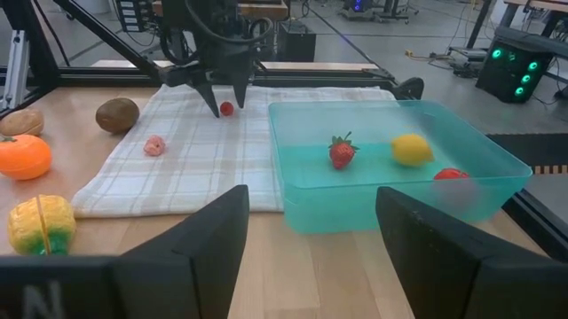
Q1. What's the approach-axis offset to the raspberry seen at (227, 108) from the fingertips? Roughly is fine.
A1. 16 inches

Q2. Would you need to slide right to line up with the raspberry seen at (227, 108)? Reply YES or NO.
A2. NO

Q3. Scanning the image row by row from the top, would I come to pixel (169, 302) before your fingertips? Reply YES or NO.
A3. NO

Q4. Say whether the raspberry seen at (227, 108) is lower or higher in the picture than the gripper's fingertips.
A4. higher

